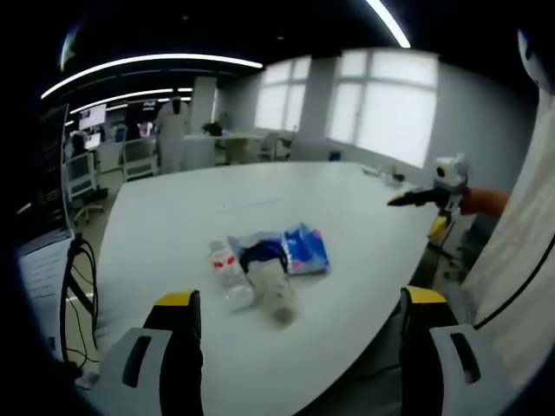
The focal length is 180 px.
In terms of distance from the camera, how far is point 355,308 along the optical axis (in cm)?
33.5

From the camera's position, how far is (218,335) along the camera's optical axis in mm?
237

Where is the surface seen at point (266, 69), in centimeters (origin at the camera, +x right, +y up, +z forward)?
(-76.0, 361.3, 354.3)

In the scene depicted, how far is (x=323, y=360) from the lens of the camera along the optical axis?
22.8 centimetres

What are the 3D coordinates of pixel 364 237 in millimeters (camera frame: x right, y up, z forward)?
(228, -81, 590)

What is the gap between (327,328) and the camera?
0.288 meters

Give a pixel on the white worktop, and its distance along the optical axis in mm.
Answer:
(173, 225), 477 mm

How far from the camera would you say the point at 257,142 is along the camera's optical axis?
3250 millimetres

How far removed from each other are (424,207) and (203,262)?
4.197 feet

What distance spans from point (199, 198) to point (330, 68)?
10.674 feet

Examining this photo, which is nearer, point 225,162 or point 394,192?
point 394,192

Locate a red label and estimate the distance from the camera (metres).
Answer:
(227, 269), 0.317 metres

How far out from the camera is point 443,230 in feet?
0.889

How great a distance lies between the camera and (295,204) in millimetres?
749

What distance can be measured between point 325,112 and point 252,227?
9.725 feet

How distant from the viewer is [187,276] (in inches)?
13.06

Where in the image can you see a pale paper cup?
(273, 290)

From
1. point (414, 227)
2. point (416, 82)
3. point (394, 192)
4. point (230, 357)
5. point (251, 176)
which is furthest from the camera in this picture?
point (416, 82)

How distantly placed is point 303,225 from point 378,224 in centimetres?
36.8

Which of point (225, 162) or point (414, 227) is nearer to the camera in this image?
point (414, 227)
